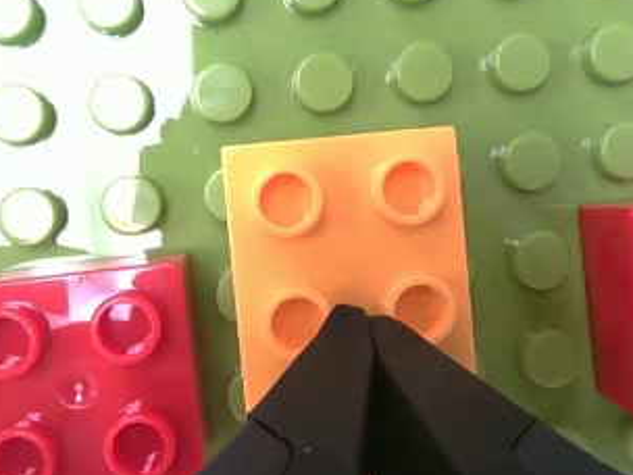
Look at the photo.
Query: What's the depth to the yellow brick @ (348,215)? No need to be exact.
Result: 10 centimeters
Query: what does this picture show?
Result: A close-up of orange and red toy bricks on a green studded baseplate, with black gripper fingers at the bottom.
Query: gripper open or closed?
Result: It looks closed, with the black fingers together.
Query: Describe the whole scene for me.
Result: An orange toy brick with four studs showing sits on a green studded baseplate, with red bricks to its left and right. Black gripper fingers reach in from the bottom and overlap the lower part of the orange brick. There's bright glare on the baseplate at the upper left.
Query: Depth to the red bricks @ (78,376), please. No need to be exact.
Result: 10 centimeters
